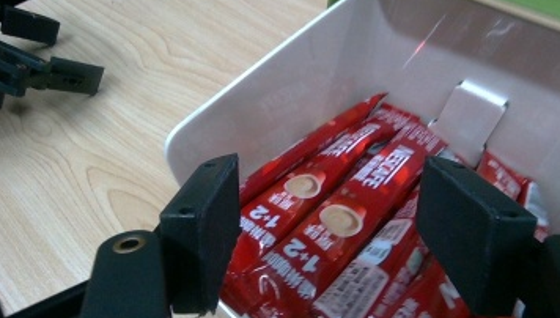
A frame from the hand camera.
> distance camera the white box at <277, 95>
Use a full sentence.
The white box at <277, 95> appears at a camera distance of 146 millimetres.
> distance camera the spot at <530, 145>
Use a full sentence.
The spot at <530, 145> appears at a camera distance of 160 millimetres.
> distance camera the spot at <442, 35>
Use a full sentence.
The spot at <442, 35> appears at a camera distance of 157 millimetres.
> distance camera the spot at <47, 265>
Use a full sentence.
The spot at <47, 265> appears at a camera distance of 209 millimetres.
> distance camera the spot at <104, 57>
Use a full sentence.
The spot at <104, 57> appears at a camera distance of 322 millimetres.
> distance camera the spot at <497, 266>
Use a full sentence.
The spot at <497, 266> appears at a camera distance of 67 millimetres.
